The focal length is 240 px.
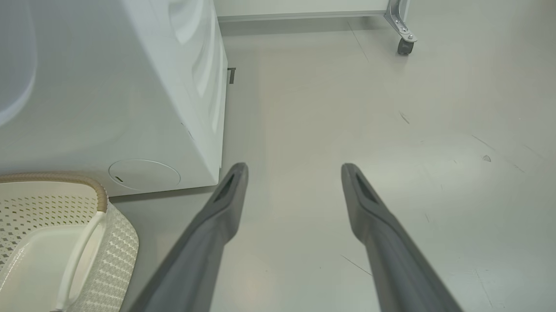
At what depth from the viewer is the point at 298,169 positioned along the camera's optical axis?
0.510m

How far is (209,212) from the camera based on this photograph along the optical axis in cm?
8.3

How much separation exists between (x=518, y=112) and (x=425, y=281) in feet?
2.657

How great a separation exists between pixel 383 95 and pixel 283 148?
33.4cm

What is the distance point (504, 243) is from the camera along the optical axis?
0.386 meters

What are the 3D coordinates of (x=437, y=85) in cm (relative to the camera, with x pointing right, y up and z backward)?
(45.8, 20.5, -67.6)

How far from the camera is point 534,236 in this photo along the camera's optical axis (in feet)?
1.276

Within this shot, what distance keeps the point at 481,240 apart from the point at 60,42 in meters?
0.642

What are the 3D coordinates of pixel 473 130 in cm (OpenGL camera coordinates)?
(47.4, 6.1, -55.8)

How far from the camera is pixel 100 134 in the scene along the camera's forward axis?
1.053 feet

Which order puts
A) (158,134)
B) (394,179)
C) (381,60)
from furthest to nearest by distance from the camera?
(381,60), (394,179), (158,134)

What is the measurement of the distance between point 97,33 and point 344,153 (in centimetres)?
45.5

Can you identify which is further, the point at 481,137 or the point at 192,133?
the point at 481,137

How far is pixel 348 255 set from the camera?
0.392m

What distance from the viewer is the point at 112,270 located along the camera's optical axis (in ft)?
1.012

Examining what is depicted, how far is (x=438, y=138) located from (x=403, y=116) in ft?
0.325

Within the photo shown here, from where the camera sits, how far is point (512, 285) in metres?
0.344

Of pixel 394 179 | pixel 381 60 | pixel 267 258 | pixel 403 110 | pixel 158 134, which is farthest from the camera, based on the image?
pixel 381 60

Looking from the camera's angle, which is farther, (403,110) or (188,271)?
(403,110)

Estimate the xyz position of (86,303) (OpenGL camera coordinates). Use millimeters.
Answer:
(-221, -170, -262)

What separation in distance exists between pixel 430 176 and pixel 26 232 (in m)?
0.777

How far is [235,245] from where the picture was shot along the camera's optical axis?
0.412 metres

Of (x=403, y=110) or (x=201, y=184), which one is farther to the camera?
(x=403, y=110)
